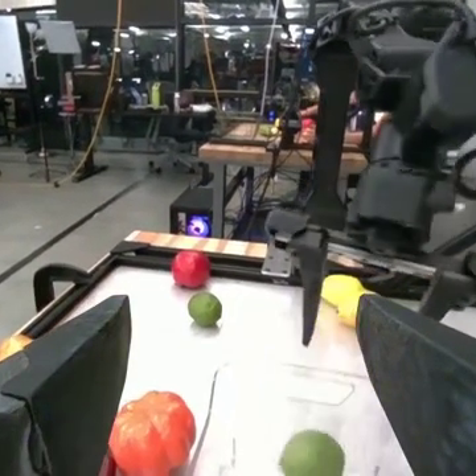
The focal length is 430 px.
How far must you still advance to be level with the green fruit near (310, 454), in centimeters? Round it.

19 cm

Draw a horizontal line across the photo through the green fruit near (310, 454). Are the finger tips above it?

yes

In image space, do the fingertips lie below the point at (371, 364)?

no

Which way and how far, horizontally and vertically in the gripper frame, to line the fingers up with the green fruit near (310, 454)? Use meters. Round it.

0.08 m right / 0.24 m down

